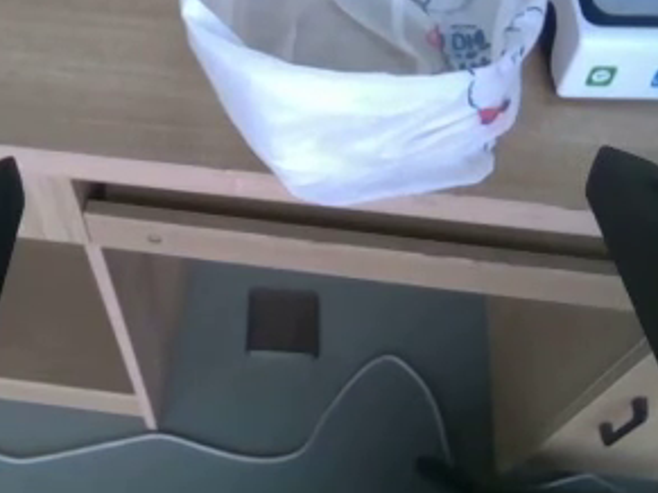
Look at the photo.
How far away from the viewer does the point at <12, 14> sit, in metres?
roughly 0.530 metres

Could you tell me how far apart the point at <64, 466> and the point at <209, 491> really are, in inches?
roughly 8.3 inches

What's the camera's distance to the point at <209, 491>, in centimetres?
roughly 105.4 centimetres

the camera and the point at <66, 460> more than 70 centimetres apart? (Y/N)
Y

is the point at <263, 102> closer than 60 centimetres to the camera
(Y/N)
Y

